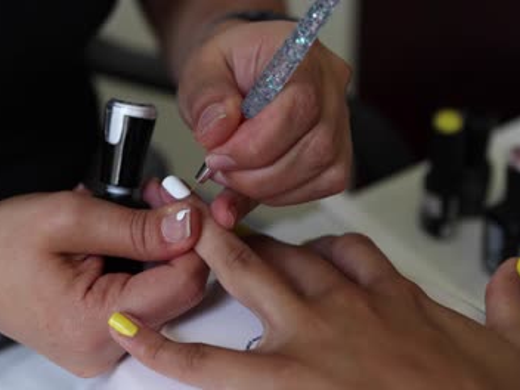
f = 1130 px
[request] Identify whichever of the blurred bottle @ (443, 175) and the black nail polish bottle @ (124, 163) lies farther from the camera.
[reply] the blurred bottle
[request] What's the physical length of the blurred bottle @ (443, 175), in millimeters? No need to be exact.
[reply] 77 mm
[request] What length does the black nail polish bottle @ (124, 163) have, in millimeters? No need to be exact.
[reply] 75 mm
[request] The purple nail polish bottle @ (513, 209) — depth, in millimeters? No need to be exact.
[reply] 639 mm
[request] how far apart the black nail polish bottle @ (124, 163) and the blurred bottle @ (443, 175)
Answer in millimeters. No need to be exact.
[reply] 247 mm
